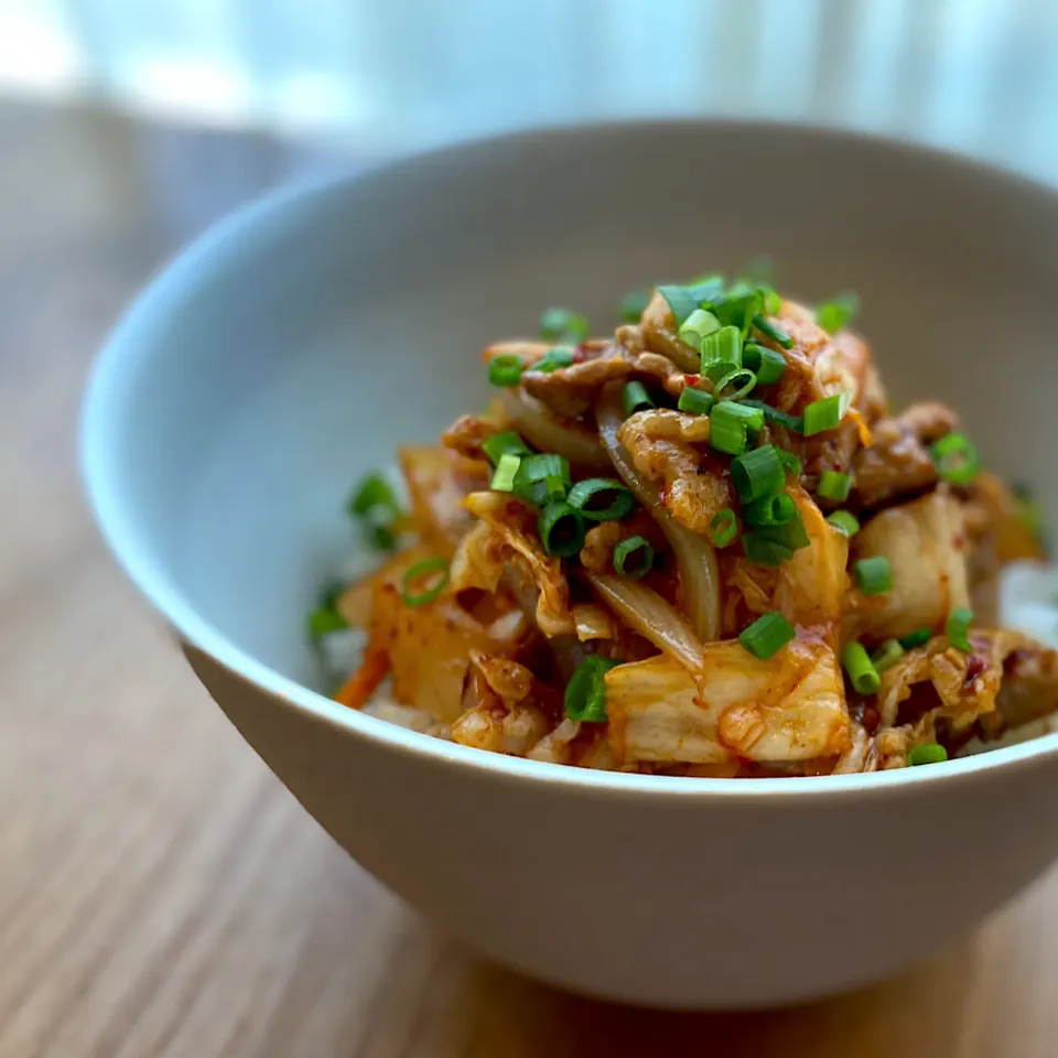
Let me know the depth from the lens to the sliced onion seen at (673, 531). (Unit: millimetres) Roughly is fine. About 266 mm.
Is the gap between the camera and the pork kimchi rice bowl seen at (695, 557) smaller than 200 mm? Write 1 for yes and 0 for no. 0
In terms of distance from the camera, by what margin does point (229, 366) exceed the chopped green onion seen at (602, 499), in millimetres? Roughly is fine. My estimate is 46 mm.
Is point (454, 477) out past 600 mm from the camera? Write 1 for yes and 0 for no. 0
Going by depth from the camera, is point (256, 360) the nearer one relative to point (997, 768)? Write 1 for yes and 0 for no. 0
